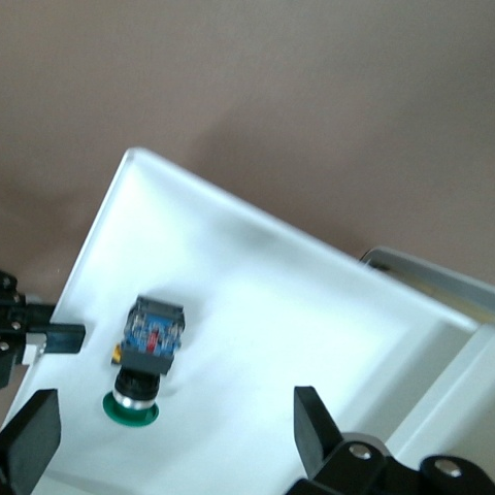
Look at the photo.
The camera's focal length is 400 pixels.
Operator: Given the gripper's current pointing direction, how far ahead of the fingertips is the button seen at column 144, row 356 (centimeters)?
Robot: 12.8 centimeters.
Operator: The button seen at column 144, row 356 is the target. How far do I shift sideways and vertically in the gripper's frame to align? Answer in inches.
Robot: Left 1.2 inches; down 1.3 inches.
